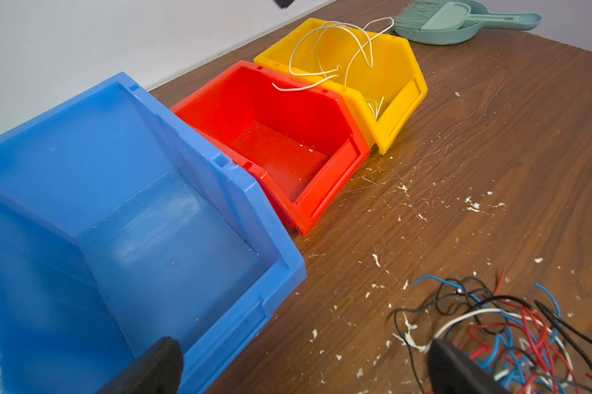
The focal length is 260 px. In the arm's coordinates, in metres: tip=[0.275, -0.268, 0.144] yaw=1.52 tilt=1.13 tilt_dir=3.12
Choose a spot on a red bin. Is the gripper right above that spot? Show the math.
Red bin: at (290, 135)
Spot straight below the gripper: (312, 380)
Error right in the image ≈ -0.020 m
Error up in the image ≈ 0.253 m
Image right, in the arm's axes = (cos(yaw), sin(yaw)) = (cos(1.52), sin(1.52)) = (0.051, 0.999)
Image up, in the arm's axes = (-sin(yaw), cos(yaw)) = (-0.999, 0.051)
Move = error right * image right + error up * image up = -0.020 * (0.051, 0.999) + 0.253 * (-0.999, 0.051) = (-0.254, -0.007) m
Target = tip + move = (0.275, -0.268) + (-0.254, -0.007) = (0.021, -0.275) m
Length of the move = sqrt((-0.254)^2 + (-0.007)^2) = 0.254 m
Lined up (within 0.02 m)? 0.254 >= 0.02, so no
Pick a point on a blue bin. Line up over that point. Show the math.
Blue bin: at (119, 240)
Spot straight below the gripper: (312, 380)
Error right in the image ≈ -0.203 m
Error up in the image ≈ 0.120 m
Image right, in the arm's axes = (cos(yaw), sin(yaw)) = (cos(1.52), sin(1.52)) = (0.051, 0.999)
Image up, in the arm's axes = (-sin(yaw), cos(yaw)) = (-0.999, 0.051)
Move = error right * image right + error up * image up = -0.203 * (0.051, 0.999) + 0.120 * (-0.999, 0.051) = (-0.130, -0.197) m
Target = tip + move = (0.275, -0.268) + (-0.130, -0.197) = (0.145, -0.465) m
Length of the move = sqrt((-0.130)^2 + (-0.197)^2) = 0.236 m
Lined up before the move (within 0.02 m)? 0.236 >= 0.02, so no
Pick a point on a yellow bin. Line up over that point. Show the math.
Yellow bin: at (392, 81)
Spot straight below the gripper: (312, 380)
Error right in the image ≈ 0.119 m
Error up in the image ≈ 0.303 m
Image right, in the arm's axes = (cos(yaw), sin(yaw)) = (cos(1.52), sin(1.52)) = (0.051, 0.999)
Image up, in the arm's axes = (-sin(yaw), cos(yaw)) = (-0.999, 0.051)
Move = error right * image right + error up * image up = 0.119 * (0.051, 0.999) + 0.303 * (-0.999, 0.051) = (-0.297, 0.134) m
Target = tip + move = (0.275, -0.268) + (-0.297, 0.134) = (-0.022, -0.134) m
Length of the move = sqrt((-0.297)^2 + 0.134^2) = 0.326 m
Lined up before the move (within 0.02 m)? 0.326 >= 0.02, so no
